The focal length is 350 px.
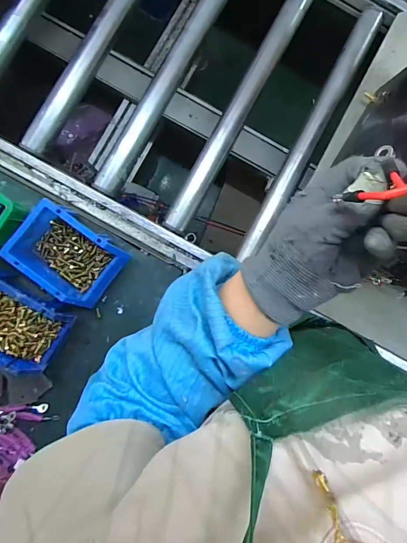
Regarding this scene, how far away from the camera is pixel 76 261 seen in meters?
0.594

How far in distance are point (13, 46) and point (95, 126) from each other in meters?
0.463

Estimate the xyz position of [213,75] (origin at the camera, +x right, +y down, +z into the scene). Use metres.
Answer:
(0.043, -0.779, 1.256)

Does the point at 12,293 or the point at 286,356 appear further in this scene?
the point at 12,293

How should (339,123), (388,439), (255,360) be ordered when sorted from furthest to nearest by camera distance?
(339,123) > (255,360) > (388,439)

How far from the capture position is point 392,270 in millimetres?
586

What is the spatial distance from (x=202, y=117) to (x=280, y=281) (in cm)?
70.8

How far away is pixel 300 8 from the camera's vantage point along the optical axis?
0.593 m

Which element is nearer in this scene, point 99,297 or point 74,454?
point 74,454

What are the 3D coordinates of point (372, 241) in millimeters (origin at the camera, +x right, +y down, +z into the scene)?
(108, -21, 213)

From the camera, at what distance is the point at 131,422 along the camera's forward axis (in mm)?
295

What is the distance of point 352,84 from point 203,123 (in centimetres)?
37.1

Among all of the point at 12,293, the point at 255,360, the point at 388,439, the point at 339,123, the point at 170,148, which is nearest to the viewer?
the point at 388,439

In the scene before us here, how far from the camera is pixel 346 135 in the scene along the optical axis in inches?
23.34

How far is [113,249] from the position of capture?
0.554m

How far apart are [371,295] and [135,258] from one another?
44.8 cm

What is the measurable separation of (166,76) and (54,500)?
2.075ft

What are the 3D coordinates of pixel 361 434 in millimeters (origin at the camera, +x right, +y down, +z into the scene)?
(96, 94, 221)

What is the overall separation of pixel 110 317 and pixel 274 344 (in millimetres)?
385

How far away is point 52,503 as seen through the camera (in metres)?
0.265

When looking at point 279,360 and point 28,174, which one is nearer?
point 279,360

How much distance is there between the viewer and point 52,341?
1.896 feet

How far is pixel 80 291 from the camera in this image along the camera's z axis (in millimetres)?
589
